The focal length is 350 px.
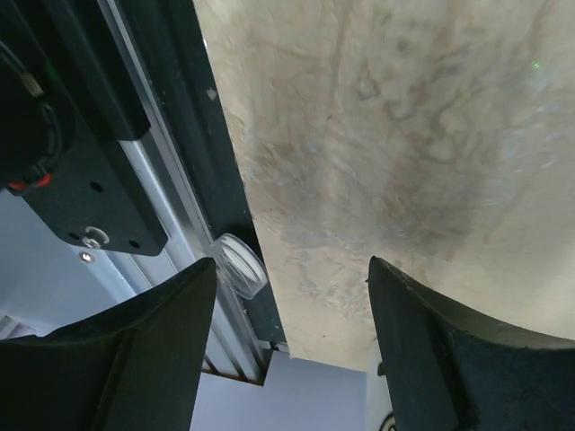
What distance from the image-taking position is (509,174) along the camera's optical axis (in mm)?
115

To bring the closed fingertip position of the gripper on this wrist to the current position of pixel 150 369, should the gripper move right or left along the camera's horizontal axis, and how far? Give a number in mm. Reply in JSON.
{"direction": "left", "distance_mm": 32}

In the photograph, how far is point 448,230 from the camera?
0.139 metres

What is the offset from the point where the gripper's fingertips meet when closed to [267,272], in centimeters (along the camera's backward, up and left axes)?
(-5.0, -1.1, 1.4)

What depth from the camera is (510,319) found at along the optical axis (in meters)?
0.170

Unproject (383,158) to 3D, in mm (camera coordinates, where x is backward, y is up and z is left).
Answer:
(-123, 22, -31)

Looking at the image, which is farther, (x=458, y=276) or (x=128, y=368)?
(x=458, y=276)

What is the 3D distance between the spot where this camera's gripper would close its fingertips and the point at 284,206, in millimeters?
25

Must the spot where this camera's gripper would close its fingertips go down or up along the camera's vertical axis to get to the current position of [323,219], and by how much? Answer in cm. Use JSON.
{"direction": "up", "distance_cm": 1.9}

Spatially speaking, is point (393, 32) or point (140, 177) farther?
point (140, 177)

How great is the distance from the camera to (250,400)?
1.041 feet

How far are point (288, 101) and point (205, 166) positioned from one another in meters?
0.063

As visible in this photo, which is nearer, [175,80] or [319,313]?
[175,80]

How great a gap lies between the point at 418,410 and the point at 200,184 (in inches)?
5.26

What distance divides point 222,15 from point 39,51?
66 millimetres

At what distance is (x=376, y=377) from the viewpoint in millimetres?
204

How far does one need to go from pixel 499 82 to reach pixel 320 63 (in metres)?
0.050

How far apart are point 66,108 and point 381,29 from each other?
11.4 centimetres

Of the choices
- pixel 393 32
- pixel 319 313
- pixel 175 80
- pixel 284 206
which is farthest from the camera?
pixel 319 313

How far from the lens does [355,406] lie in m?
0.298

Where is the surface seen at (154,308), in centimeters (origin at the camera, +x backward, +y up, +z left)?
(-8.8, -2.2, 3.5)

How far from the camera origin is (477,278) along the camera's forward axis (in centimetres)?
15.5

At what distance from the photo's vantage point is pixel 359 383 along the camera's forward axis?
1.005ft

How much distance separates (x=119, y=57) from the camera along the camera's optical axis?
0.417 feet

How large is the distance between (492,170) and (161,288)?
0.111m

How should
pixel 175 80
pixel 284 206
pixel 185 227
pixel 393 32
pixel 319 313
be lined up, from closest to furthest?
pixel 393 32 → pixel 175 80 → pixel 284 206 → pixel 185 227 → pixel 319 313

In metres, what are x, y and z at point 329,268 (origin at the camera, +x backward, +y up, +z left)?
(-0.179, -0.024, -0.017)
